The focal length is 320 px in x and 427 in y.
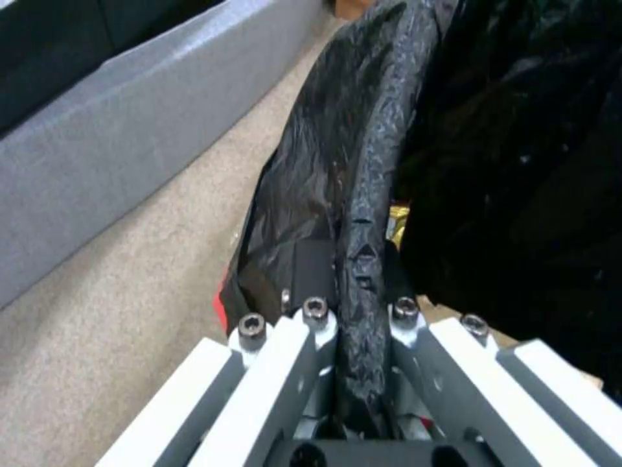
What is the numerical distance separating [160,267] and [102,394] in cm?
15.5

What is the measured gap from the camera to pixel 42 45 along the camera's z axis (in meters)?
0.356

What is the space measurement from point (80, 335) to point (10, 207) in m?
0.151

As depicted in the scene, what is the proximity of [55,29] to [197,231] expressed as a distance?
10.75 inches

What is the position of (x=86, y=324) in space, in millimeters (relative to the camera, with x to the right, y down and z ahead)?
(-324, 99, 449)

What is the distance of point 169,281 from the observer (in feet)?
1.626

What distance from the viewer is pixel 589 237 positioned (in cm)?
20.3

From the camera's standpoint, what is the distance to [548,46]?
164 millimetres

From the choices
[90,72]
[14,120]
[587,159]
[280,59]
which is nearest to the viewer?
[587,159]

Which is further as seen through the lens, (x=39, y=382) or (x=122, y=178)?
(x=122, y=178)

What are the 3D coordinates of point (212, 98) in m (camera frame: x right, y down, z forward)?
(-0.185, -0.188, 0.589)

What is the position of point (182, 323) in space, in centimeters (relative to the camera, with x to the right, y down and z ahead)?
(-19.1, 10.1, 46.5)

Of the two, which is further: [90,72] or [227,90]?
[227,90]

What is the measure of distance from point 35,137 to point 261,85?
428 mm

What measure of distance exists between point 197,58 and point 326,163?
0.472 m

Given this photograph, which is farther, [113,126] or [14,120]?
[113,126]

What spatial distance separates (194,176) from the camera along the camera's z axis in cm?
60.6

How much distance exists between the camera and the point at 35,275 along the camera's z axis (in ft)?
1.508

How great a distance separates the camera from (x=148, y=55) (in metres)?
0.472

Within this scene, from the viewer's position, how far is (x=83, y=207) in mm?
471

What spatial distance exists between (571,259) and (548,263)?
0.013 metres

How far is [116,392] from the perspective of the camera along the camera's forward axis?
1.349 feet

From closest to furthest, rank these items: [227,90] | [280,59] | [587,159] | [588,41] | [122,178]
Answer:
[588,41] → [587,159] → [122,178] → [227,90] → [280,59]
